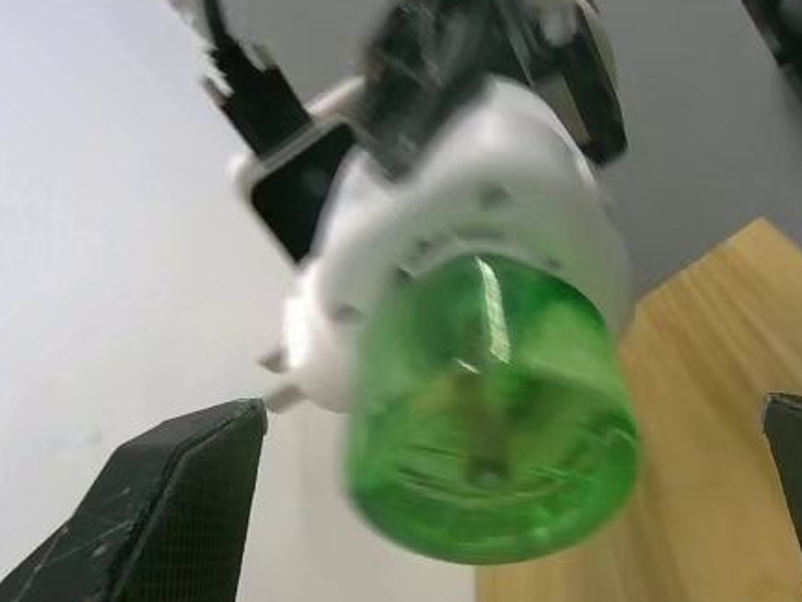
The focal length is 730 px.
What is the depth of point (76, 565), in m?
0.062
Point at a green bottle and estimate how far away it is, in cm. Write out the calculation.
Position in the image: (491, 447)
Opposite edges: (493, 256), (493, 562)
Size in pixels = 562 - 256 = 306 px
Real size ~ 5.1 cm
Depth = focal length * real size / size in pixels = 730 * 5.1 / 306 = 12.2 cm
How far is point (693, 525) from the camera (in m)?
0.413
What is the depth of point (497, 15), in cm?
16.3
